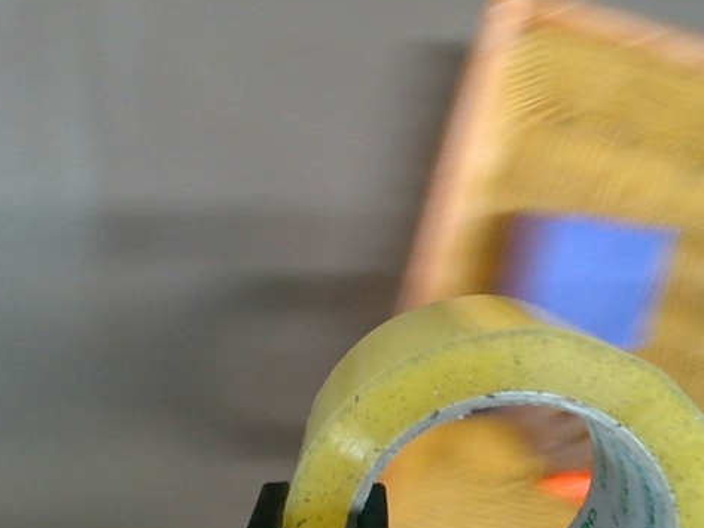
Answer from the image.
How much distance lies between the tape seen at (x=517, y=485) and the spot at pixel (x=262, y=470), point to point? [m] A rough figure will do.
Approximately 0.16 m
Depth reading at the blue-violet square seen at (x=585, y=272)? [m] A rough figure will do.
Approximately 0.28 m
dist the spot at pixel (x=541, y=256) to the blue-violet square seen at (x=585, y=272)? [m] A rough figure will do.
Approximately 0.02 m
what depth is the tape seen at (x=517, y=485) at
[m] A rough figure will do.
Approximately 0.34 m
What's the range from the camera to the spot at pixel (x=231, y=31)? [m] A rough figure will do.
Approximately 0.34 m
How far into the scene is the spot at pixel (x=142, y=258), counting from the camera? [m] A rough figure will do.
Approximately 0.35 m
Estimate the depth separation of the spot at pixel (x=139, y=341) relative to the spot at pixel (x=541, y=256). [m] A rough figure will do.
Approximately 0.07 m
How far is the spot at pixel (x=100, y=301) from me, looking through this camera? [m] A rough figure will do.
Approximately 0.35 m
